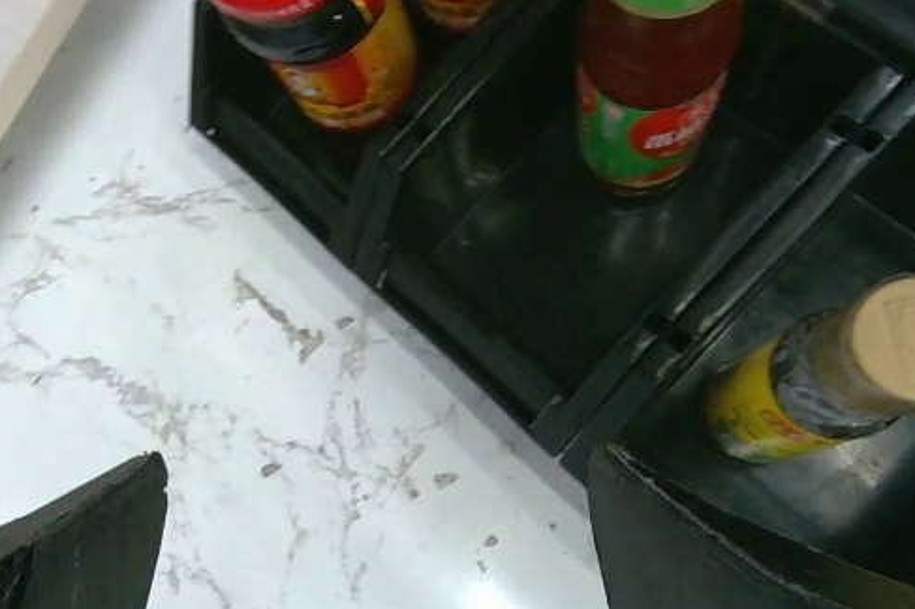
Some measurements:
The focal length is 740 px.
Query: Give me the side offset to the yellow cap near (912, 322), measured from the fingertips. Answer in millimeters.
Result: 116 millimetres to the right.
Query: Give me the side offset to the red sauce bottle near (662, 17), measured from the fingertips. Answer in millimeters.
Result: 83 millimetres to the right.
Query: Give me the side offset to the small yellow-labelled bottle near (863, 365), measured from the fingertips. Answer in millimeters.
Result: 107 millimetres to the right.
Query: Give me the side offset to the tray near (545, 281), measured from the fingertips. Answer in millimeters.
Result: 76 millimetres to the right.
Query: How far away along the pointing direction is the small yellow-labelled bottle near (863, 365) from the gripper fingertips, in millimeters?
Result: 22 millimetres.
